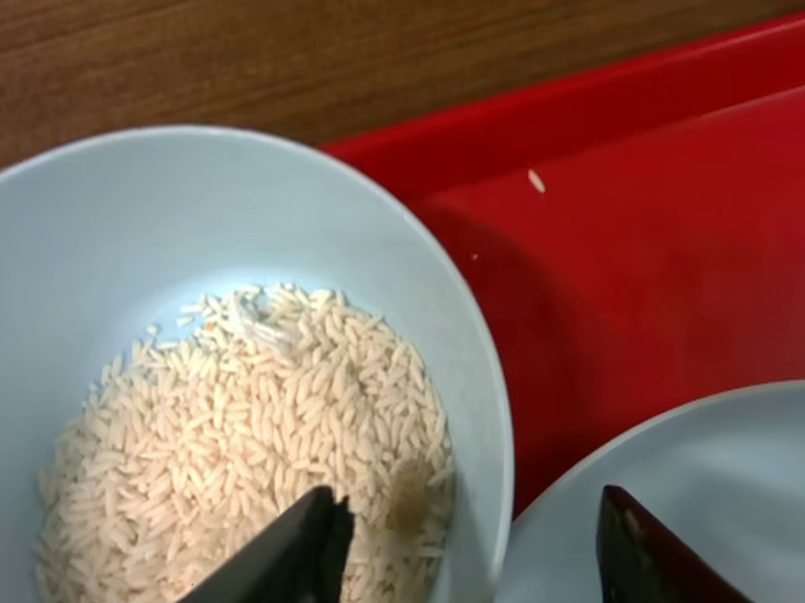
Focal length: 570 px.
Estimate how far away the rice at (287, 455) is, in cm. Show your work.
Real size ≈ 9.0 cm
Edge pixels: (54, 455), (450, 455)
Apparent size = 450 − 54 = 396 px
Distance from the camera = focal length × real size / apparent size = 570 × 9.0 / 396 = 13.0 cm
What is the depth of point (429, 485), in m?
0.12
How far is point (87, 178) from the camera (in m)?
0.11
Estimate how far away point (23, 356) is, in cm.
11.7
